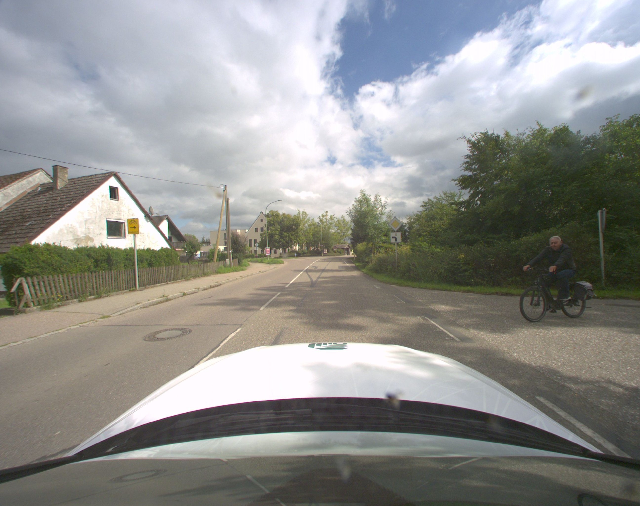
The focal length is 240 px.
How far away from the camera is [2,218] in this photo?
49.7 feet

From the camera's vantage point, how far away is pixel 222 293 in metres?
9.41

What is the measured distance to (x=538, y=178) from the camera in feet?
34.2

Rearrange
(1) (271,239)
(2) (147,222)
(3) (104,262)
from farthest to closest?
1. (1) (271,239)
2. (2) (147,222)
3. (3) (104,262)

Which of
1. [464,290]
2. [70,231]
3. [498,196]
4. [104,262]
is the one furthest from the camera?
[70,231]

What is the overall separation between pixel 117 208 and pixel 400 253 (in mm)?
19370

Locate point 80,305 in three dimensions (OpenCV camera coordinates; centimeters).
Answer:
(-720, 158, 706)

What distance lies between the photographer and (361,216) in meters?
18.9

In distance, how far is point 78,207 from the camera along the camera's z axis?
14.0 meters

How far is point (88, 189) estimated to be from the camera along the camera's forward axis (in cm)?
1477

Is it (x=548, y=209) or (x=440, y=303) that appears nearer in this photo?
(x=440, y=303)

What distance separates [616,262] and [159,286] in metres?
18.2

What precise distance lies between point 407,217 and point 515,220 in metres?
11.5

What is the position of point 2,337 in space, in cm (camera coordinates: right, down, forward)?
(-589, 156, 438)

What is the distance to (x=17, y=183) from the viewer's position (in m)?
16.6

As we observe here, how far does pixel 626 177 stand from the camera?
12.5m

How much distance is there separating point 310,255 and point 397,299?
61877 millimetres

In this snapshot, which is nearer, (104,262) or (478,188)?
(104,262)

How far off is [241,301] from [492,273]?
31.7 ft

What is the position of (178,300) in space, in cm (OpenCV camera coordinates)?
(-488, 161, 801)

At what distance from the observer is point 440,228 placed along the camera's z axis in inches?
879

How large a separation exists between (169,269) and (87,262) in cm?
322

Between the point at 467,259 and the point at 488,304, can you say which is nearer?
the point at 488,304
